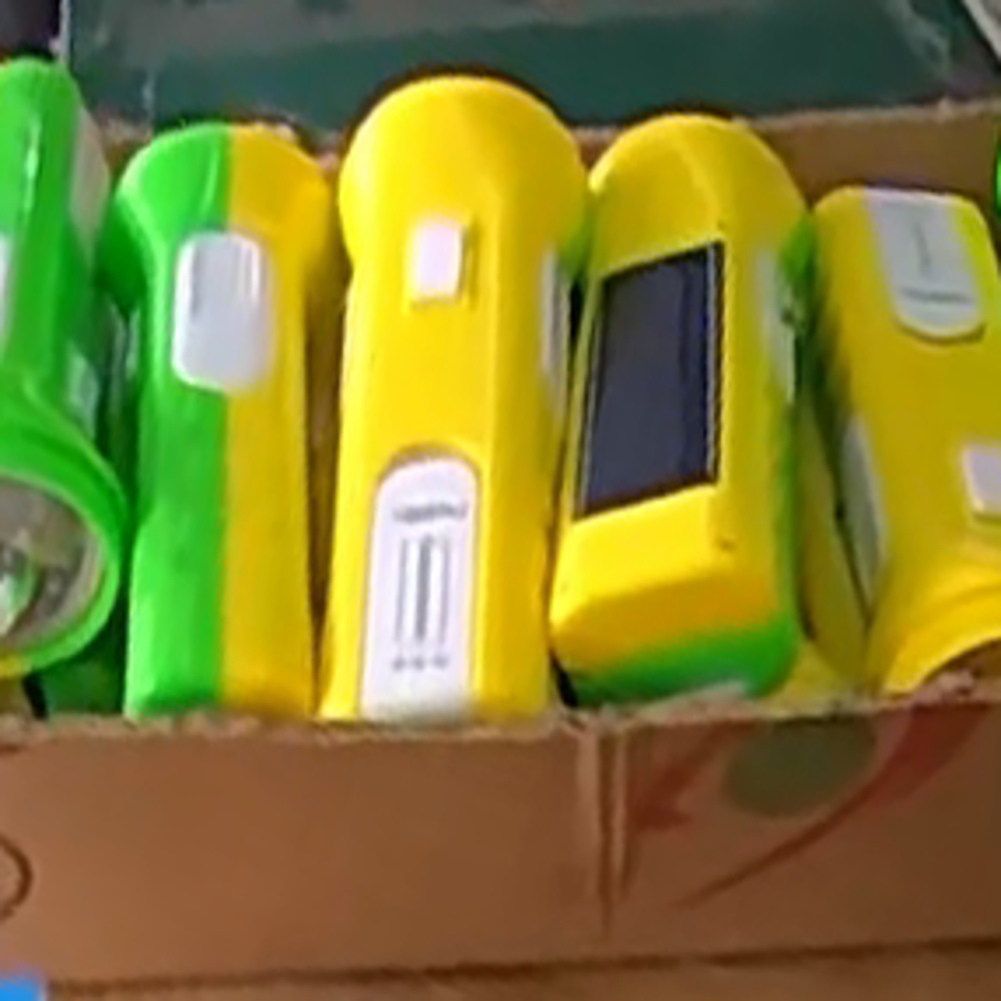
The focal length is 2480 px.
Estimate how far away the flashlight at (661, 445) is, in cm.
49.3
